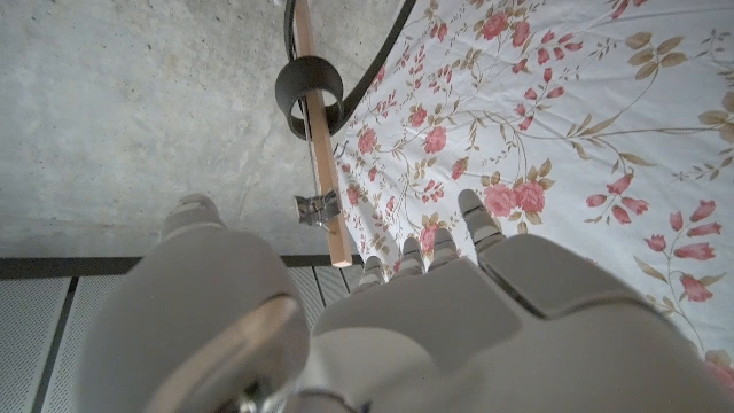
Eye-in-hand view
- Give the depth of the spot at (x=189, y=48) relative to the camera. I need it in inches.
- The depth is 28.0 inches.
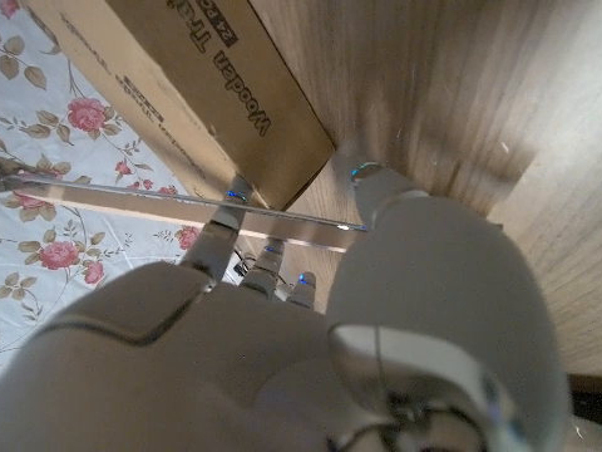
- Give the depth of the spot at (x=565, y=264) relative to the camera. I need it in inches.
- The depth is 4.6 inches.
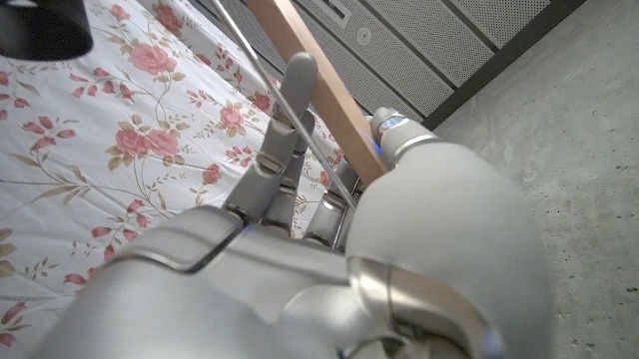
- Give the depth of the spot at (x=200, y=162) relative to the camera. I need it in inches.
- The depth is 18.8 inches.
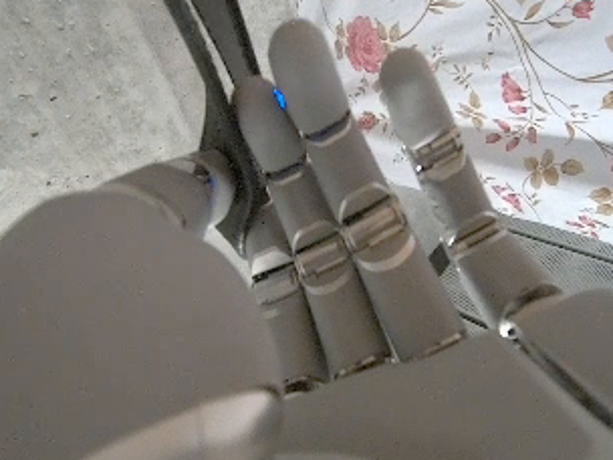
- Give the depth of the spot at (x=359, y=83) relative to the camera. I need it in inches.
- The depth is 29.6 inches.
